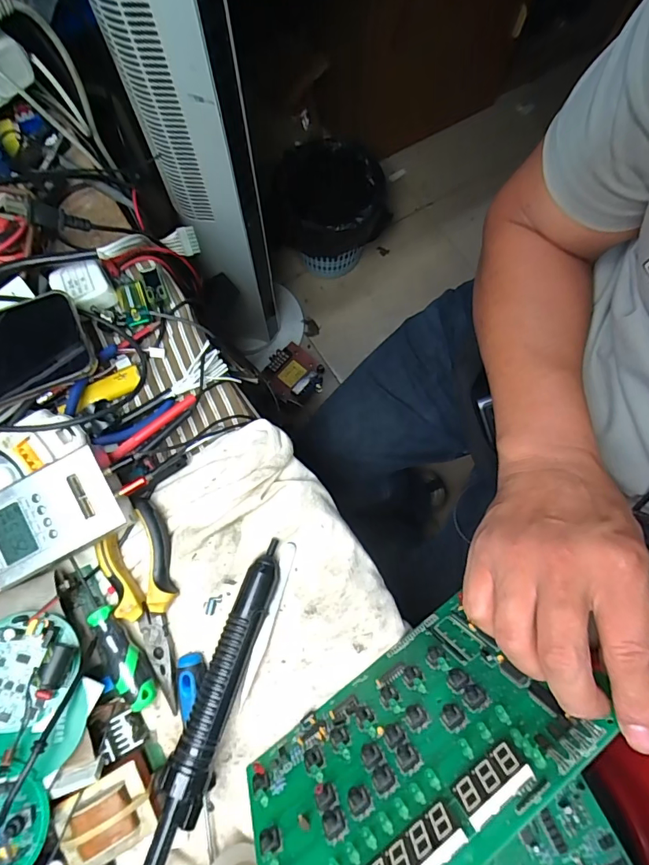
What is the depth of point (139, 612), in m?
0.339
